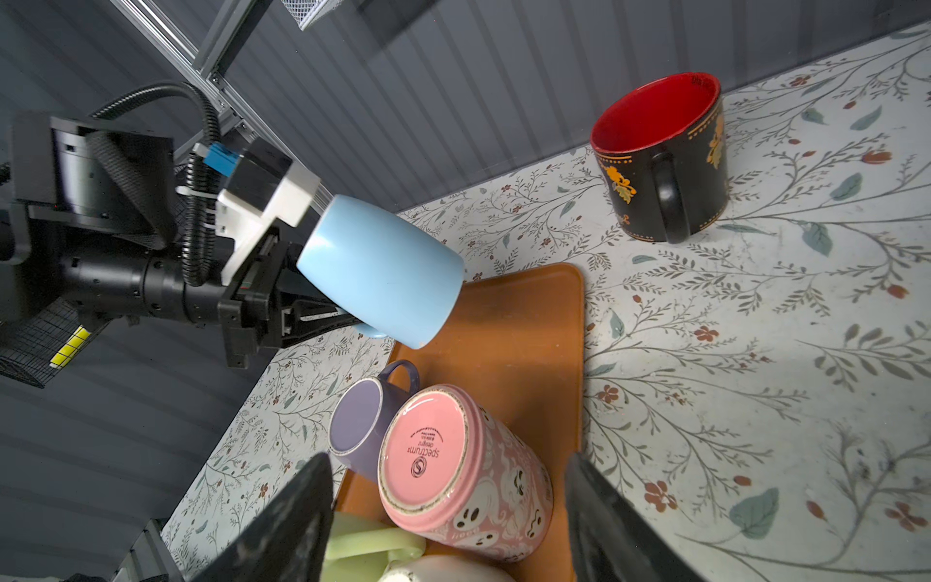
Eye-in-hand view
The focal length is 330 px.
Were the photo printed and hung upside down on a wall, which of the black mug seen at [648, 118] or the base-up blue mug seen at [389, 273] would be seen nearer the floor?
the black mug

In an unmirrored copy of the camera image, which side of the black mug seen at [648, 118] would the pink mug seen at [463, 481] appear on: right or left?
left

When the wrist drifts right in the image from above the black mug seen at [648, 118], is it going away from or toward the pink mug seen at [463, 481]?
away from

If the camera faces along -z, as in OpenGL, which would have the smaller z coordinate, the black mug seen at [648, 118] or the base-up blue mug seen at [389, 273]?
the black mug

